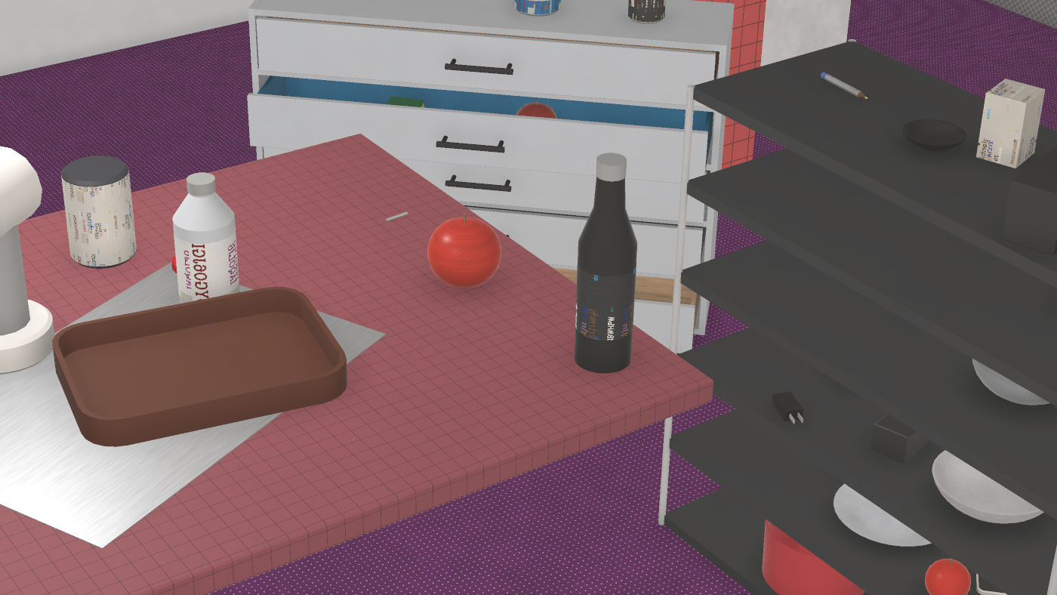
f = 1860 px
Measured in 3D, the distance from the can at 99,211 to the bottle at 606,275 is 0.6m.
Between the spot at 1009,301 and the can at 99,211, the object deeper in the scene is the spot at 1009,301.
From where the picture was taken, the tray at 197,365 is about 1.9m away.
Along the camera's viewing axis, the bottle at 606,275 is 1.9m out.
